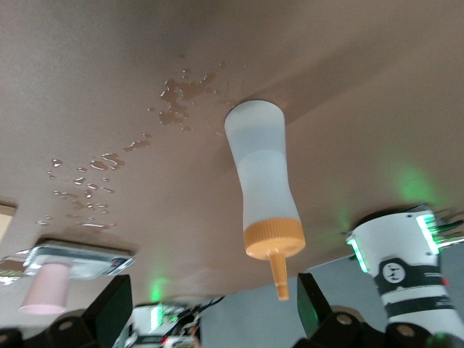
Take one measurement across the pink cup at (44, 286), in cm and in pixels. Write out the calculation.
True span ≈ 9.3 cm
Edge pixels: (42, 314), (47, 264)
Apparent span = sqrt((47 - 42)^2 + (314 - 264)^2) = 50 px
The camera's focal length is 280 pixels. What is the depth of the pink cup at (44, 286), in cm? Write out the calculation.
Depth = focal length * true span / apparent span = 280 * 9.3 / 50 = 52.1 cm
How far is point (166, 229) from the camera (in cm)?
57.2
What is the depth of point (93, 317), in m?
0.11
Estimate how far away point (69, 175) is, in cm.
39.5
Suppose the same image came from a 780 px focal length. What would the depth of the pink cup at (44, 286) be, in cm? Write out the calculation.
Depth = focal length * true span / apparent span = 780 * 9.3 / 50 = 145.1 cm
